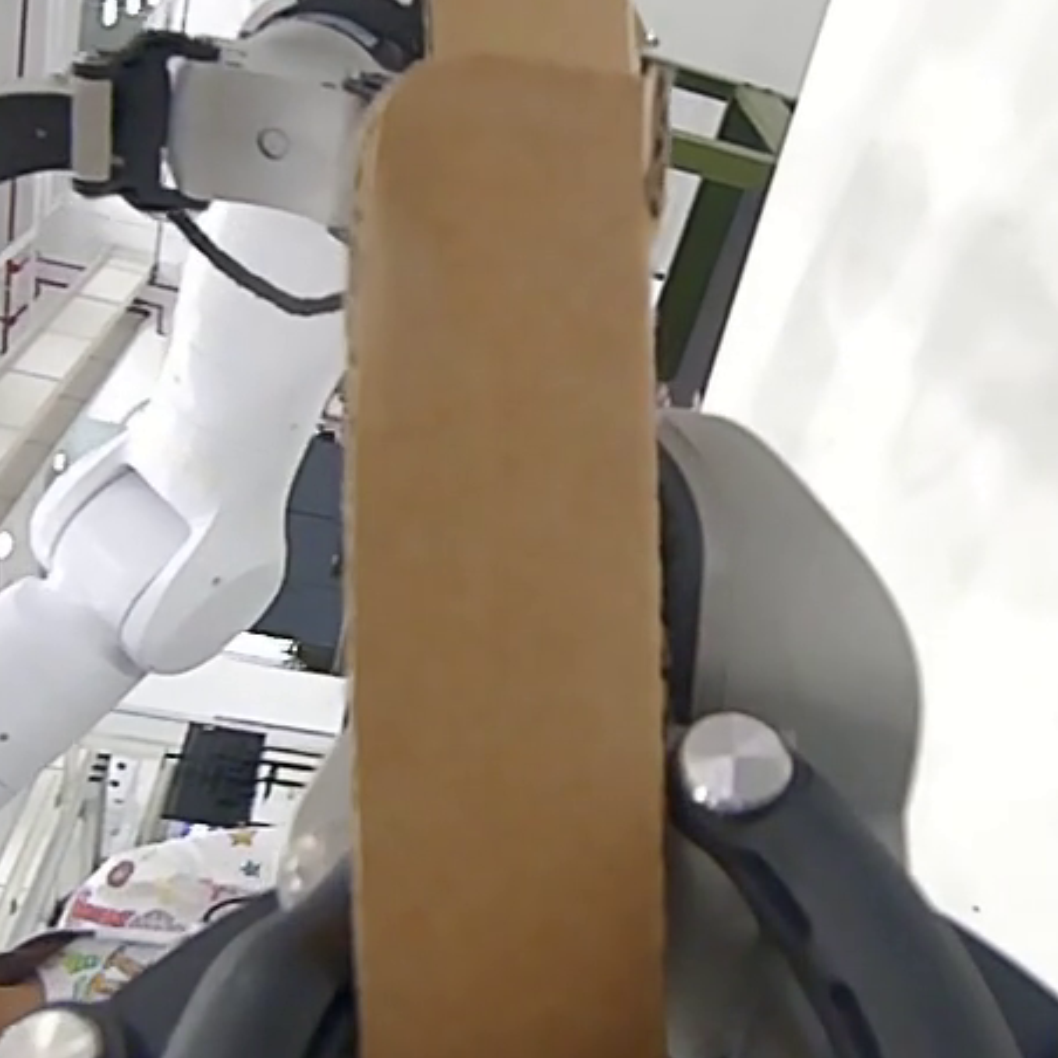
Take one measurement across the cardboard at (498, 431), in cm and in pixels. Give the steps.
Real size: about 2.2 cm
Opposite edges: (349, 435), (650, 428)
Size in the image = sqrt((650 - 349)^2 + (435 - 428)^2) = 301 px
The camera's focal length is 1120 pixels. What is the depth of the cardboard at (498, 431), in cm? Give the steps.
Depth = focal length * real size / size in the image = 1120 * 2.2 / 301 = 8.2 cm
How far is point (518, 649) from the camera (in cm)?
7.8
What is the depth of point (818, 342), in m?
0.57
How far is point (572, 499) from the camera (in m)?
0.08
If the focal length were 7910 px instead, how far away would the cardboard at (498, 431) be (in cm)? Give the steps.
Depth = focal length * real size / size in the image = 7910 * 2.2 / 301 = 57.8 cm
